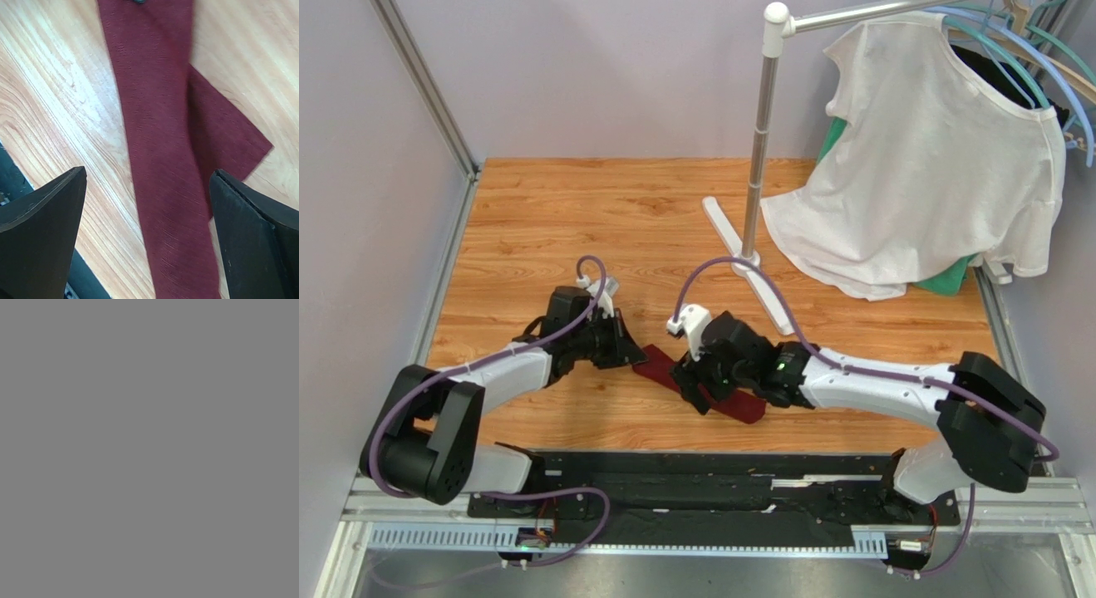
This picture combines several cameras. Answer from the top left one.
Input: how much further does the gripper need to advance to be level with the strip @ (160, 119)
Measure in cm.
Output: 5
